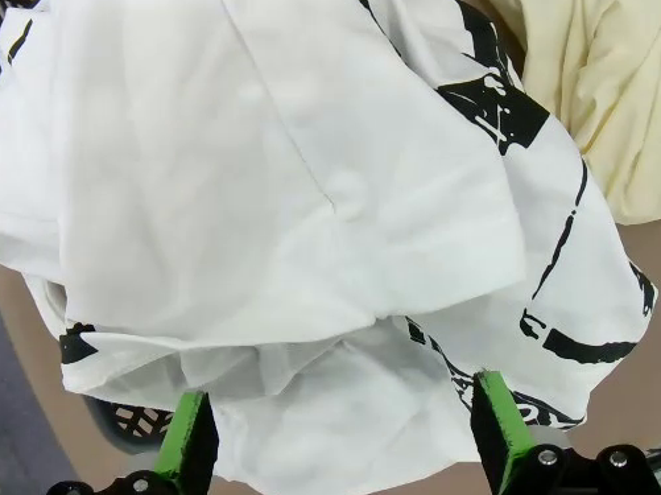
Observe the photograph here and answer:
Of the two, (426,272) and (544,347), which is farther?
(544,347)

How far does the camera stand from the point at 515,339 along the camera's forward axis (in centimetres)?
15.3

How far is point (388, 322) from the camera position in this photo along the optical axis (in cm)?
19.7

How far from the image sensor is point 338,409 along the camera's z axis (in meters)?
0.205

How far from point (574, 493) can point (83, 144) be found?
0.145 m

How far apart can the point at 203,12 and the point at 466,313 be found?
125 mm

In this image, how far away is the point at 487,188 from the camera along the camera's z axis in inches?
4.63

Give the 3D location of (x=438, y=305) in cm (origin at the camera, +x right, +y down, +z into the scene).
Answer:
(2.7, 1.5, 11.7)

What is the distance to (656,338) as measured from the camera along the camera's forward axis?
38.8 centimetres

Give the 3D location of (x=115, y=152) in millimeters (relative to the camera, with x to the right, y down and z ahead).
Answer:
(-55, -24, 112)

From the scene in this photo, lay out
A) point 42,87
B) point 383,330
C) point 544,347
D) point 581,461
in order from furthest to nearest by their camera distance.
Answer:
point 383,330 > point 544,347 > point 42,87 > point 581,461

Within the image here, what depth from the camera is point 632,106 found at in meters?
0.267

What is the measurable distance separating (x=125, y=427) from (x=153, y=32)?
23.0 cm

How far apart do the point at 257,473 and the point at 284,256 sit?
15.3 centimetres

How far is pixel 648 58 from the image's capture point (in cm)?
24.8

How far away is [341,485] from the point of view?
24.4cm

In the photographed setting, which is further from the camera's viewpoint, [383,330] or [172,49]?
[383,330]

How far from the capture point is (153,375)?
15.5 cm

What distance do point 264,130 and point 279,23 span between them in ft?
0.087

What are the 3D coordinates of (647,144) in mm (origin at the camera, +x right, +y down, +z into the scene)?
(226, -73, 282)

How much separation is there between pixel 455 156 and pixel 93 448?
0.447 metres

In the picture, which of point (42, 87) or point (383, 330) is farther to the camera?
point (383, 330)

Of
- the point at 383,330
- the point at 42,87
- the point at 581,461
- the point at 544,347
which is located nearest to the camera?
the point at 581,461
